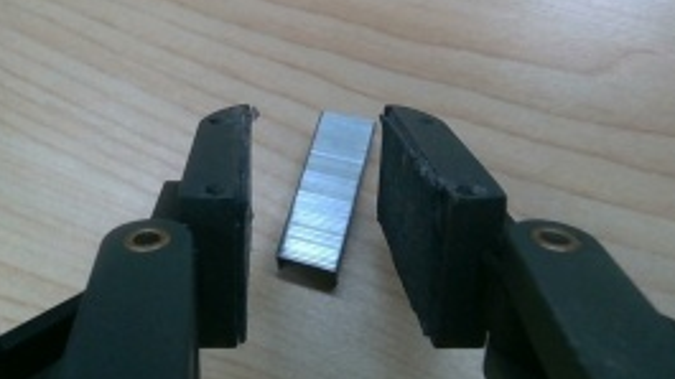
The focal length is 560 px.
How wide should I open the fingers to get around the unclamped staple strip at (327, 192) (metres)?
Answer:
0.012 m.
